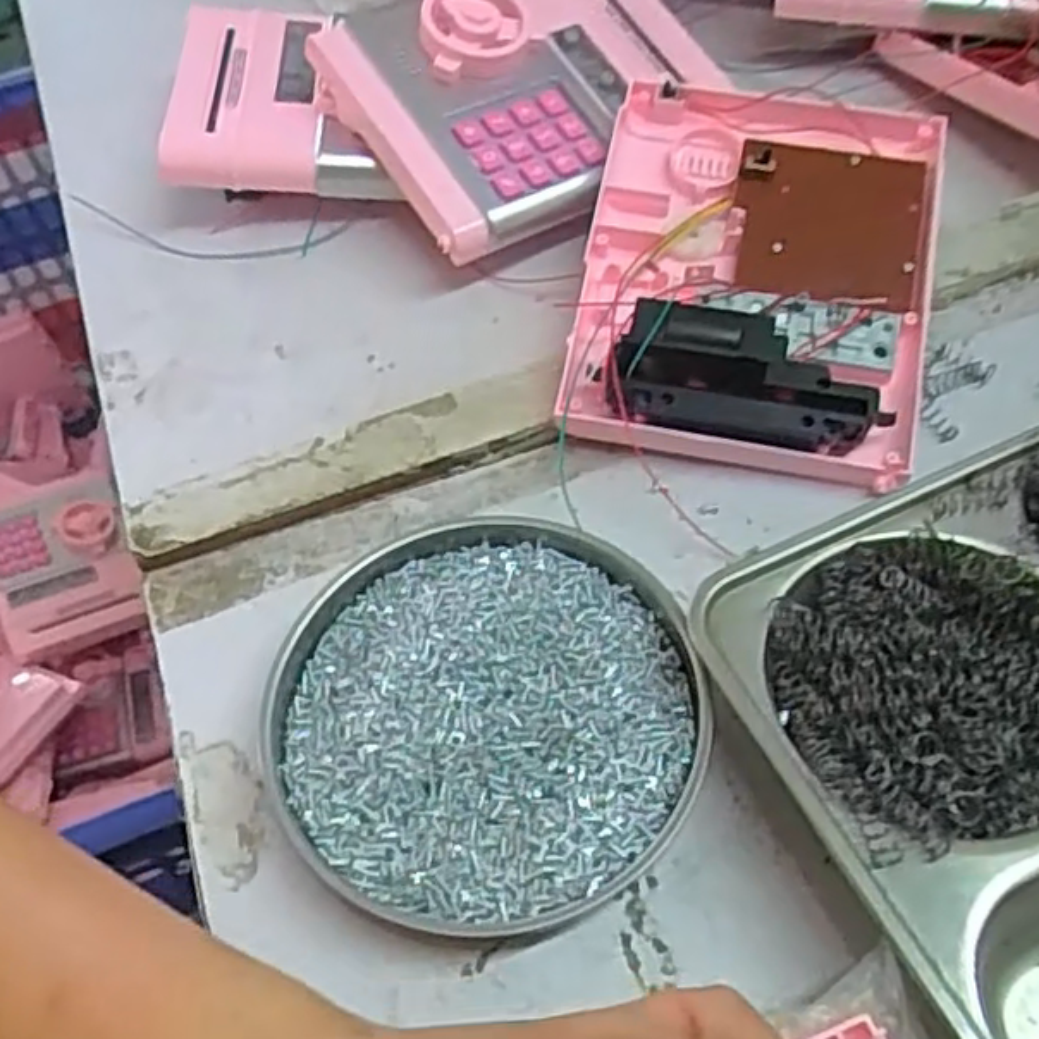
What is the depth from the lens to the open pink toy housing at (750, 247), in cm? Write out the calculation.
Edges: (782, 97), (734, 467)
True size across the view ≈ 14.6 cm
Apparent size = √((782 − 734)² + (467 − 97)²) = 373 px
Focal length ≈ 1070 px
Depth = focal length × true size ÷ apparent size = 1070 × 14.6 ÷ 373 = 41.9 cm
